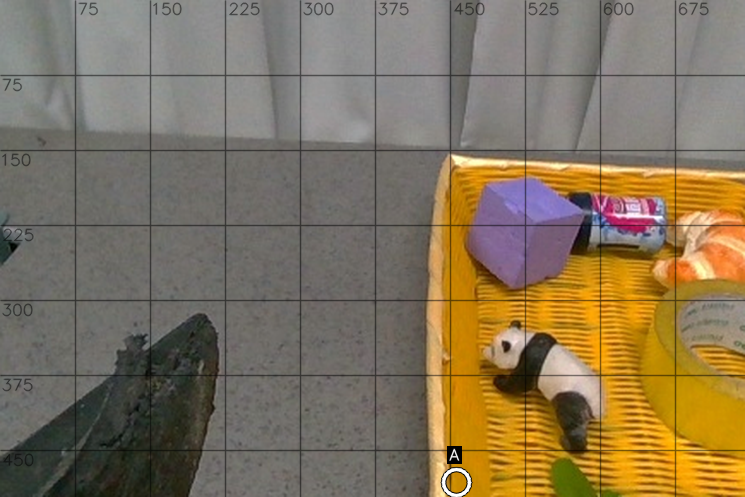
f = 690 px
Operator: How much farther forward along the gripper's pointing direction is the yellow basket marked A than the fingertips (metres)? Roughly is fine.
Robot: Still 0.14 m.
